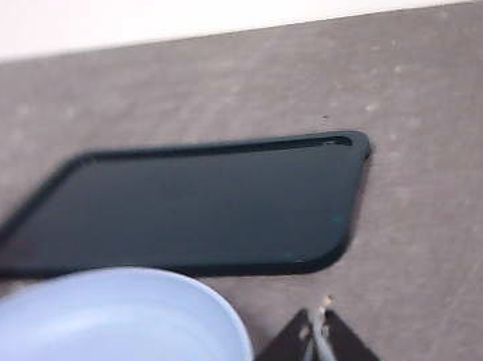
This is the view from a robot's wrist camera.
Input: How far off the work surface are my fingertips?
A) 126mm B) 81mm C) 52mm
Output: A) 126mm
